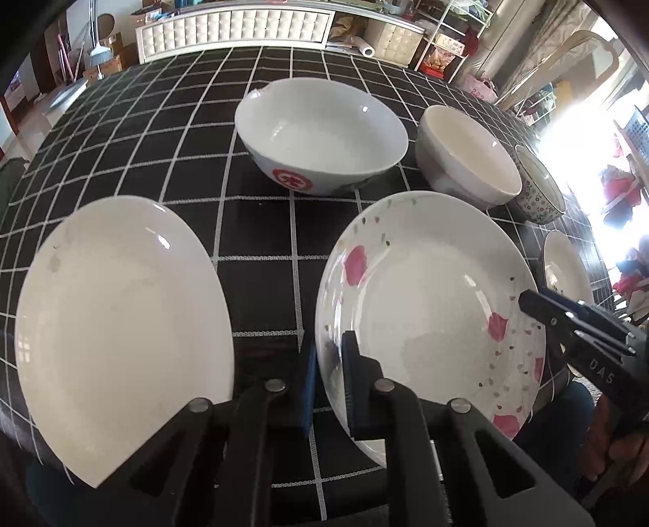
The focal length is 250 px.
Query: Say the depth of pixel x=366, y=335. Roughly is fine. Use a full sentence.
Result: The picture puts pixel x=366, y=335 at a depth of 0.14 m.
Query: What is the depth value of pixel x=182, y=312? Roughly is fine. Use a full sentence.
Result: The camera is separated from pixel x=182, y=312 by 0.12 m.
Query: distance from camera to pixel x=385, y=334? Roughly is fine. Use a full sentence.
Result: Pixel x=385, y=334 has a depth from the camera of 0.14 m.
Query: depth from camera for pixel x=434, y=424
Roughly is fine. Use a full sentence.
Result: Pixel x=434, y=424 has a depth from the camera of 0.06 m.
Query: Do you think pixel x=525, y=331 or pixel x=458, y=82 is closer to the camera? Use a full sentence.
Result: Of the two, pixel x=525, y=331 and pixel x=458, y=82, the one nearest the camera is pixel x=525, y=331.
